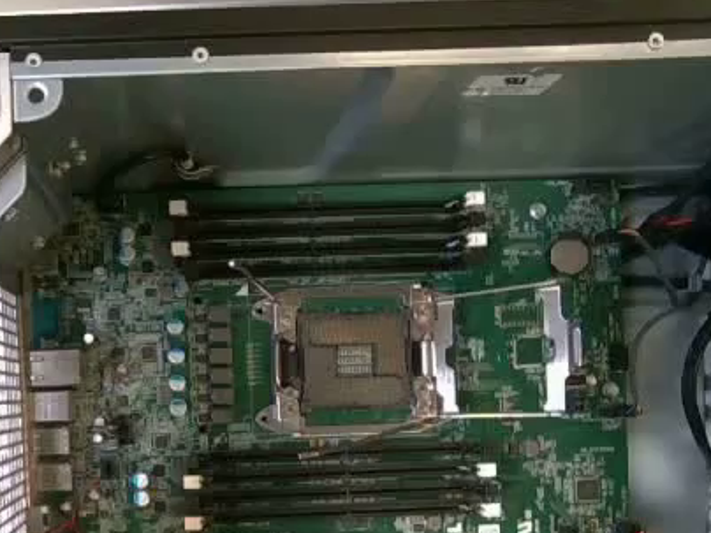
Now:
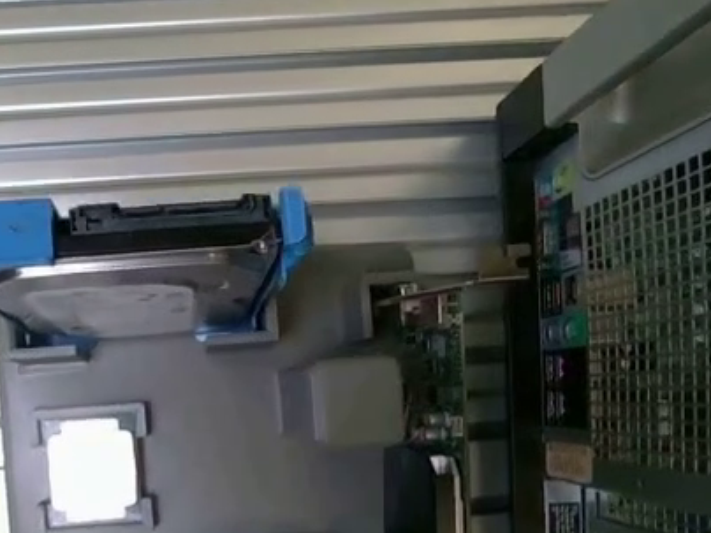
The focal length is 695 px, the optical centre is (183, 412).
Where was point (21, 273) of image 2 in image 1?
out of view
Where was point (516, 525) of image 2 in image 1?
out of view
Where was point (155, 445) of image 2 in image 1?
out of view
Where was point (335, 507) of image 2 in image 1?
out of view
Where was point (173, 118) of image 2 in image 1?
out of view
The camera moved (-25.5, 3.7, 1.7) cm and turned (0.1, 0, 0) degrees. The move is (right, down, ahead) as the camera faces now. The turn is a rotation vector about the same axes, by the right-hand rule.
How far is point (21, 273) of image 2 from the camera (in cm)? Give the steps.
Same point in image 1: out of view, so can't triangulate
Estimated depth ≈ 20.9 cm
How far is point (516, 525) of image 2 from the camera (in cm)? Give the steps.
Same point in image 1: out of view, so can't triangulate
Estimated depth ≈ 35.0 cm
